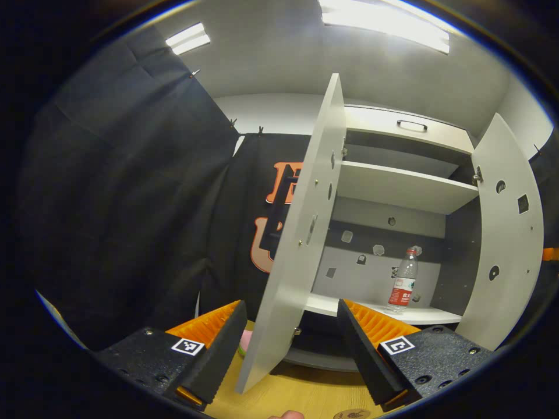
What depth would a depth sensor at the camera report for the bottle @ (404, 281)?
~383 mm
What's the range from the camera to the spot at (307, 336)?
~528 mm
The bottle @ (404, 281) to the spot at (428, 163), how far?
~510 mm
Measure how far the spot at (208, 280) and the spot at (427, 216) are from each other.
~1160 mm
